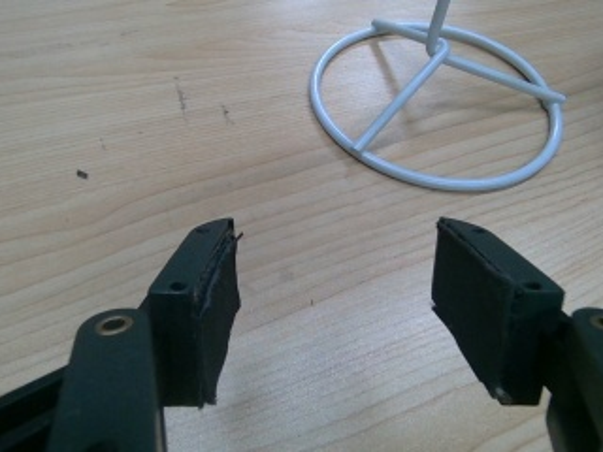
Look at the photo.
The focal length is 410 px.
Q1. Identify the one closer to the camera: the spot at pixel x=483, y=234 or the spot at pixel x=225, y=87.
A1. The spot at pixel x=483, y=234.

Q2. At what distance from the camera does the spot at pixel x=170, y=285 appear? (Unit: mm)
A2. 73 millimetres.

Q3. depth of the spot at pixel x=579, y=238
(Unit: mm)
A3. 179 millimetres.

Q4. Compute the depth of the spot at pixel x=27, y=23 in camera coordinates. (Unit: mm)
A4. 250 millimetres.

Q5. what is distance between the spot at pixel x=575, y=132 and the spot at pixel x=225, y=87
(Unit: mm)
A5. 189 millimetres.

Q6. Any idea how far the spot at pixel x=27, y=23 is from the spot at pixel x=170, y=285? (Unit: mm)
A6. 270 millimetres.

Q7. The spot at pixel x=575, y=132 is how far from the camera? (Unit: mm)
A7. 217 millimetres.

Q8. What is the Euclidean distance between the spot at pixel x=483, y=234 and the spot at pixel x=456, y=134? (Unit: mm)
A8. 138 millimetres.

